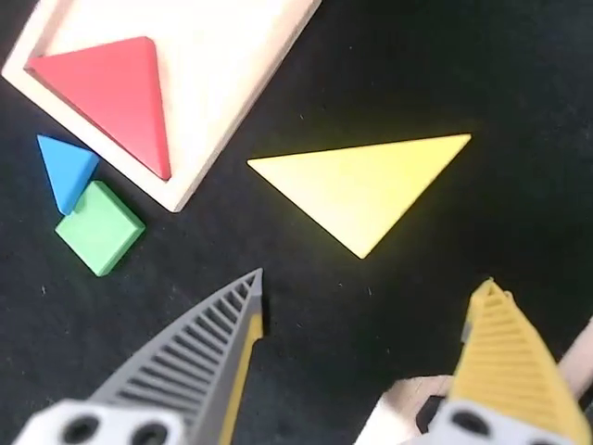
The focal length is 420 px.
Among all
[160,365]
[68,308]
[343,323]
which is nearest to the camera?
[160,365]

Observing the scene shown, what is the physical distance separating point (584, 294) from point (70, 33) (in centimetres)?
27.0

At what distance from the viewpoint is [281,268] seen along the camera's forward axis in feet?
0.665

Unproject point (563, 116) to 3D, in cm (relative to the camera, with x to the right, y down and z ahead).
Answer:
(11.2, -4.1, 17.1)

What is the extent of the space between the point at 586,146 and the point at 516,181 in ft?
0.096

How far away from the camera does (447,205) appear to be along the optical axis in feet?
0.602

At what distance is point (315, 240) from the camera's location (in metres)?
0.198

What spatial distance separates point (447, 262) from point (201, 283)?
0.386 ft

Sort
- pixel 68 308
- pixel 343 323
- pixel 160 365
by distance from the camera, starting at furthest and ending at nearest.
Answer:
pixel 68 308 > pixel 343 323 > pixel 160 365

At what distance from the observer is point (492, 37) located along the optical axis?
17.5 centimetres

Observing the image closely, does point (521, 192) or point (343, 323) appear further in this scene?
point (343, 323)

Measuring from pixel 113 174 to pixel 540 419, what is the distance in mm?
206

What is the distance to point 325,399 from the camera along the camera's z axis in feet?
0.665

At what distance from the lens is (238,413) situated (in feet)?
0.701

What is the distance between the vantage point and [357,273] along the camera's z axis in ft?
0.638

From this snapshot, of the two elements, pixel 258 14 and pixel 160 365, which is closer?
pixel 160 365

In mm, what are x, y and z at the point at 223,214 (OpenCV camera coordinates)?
(-31, -1, 207)

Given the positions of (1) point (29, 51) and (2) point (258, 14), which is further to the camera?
(1) point (29, 51)

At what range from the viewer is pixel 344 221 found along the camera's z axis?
0.630 ft

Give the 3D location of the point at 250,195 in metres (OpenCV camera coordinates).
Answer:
(-0.017, -0.011, 0.203)

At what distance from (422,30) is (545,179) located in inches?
3.17

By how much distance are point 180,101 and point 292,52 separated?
0.059 m

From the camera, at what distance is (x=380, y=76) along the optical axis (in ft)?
0.610
